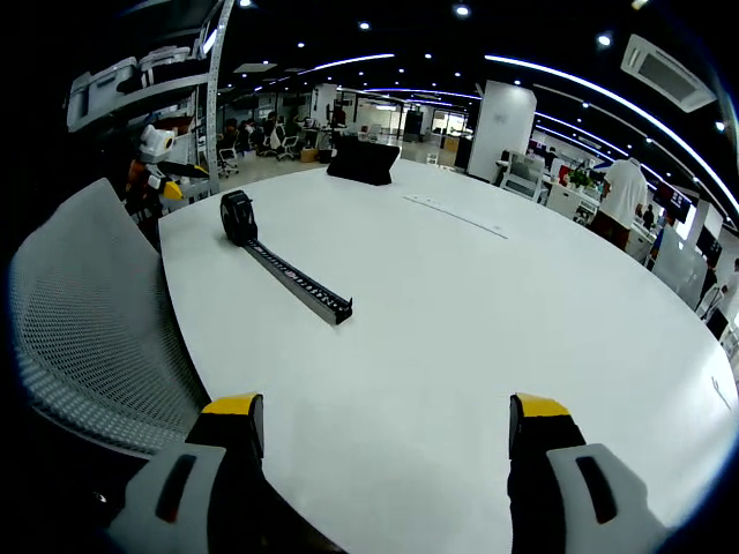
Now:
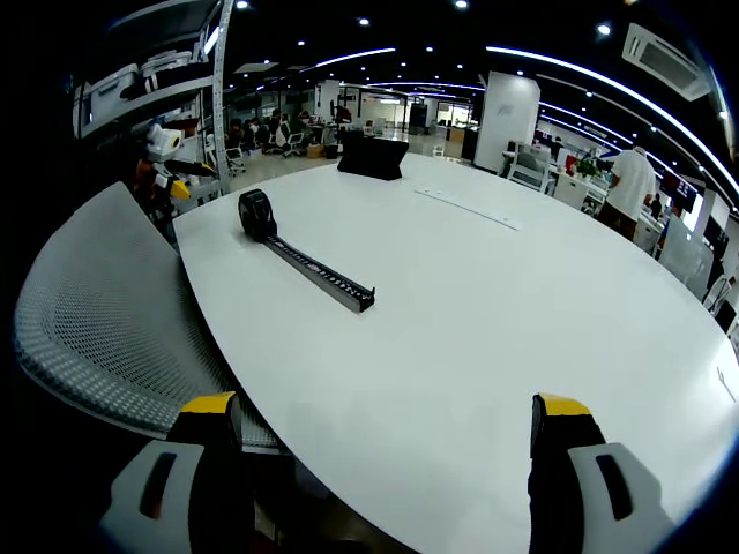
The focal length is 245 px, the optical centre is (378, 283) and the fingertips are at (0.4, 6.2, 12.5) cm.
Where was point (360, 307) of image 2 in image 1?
[336, 319]
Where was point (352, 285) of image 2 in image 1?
[329, 295]
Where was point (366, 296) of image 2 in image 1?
[343, 307]
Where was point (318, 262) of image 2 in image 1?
[295, 269]
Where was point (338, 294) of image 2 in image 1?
[315, 304]
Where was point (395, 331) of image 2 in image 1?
[373, 345]
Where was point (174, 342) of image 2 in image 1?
[148, 351]
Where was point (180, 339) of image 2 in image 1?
[156, 350]
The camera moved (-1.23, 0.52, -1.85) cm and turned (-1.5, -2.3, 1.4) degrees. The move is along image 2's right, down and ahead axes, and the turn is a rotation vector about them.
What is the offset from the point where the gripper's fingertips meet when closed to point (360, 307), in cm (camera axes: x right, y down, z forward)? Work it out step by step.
In image 1: (336, 319)
Lens distortion: small
Without the rotation = (336, 319) rotated by (1.5, 2.3, -1.4) degrees = (347, 313)
Shift in x = 347 - 360 = -13 px
Pixels from centre = 347 - 378 = -31 px
Depth = (focal length * move right - pixels from centre * move ahead) / shift = (245 * (-1.23) - (-31) * (-1.85)) / (-13) = (-301.35 - 57.35) / (-13) = -358.7 / (-13) = 27.6 cm
Right of the camera = (x - centre x) * depth / focal length = (360 - 378) * 27.6 / 245 = -2.0 cm
Down from the camera = (y - centre y) * depth / focal length = (307 - 283) * 27.6 / 245 = 2.7 cm
From the fingertips = (right, down, depth) - fingertips = (-2.0, 2.7, 27.6) - (0.4, 6.2, 12.5) = (-2.4, -3.5, 15.1) cm
Between the fingers? no
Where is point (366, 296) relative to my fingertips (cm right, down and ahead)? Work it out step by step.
In image 1: (343, 307)
Lens distortion: too large to triangulate
Depth ≈ 28.6 cm
Right of the camera = (x - centre x) * depth / focal length = (366 - 378) * 28.6 / 245 = -1.4 cm
Down from the camera = (y - centre y) * depth / focal length = (296 - 283) * 28.6 / 245 = 1.5 cm
From the fingertips = (right, down, depth) - fingertips = (-1.4, 1.5, 28.6) - (0.4, 6.2, 12.5) = (-1.8, -4.7, 16.1) cm
Between the fingers? no
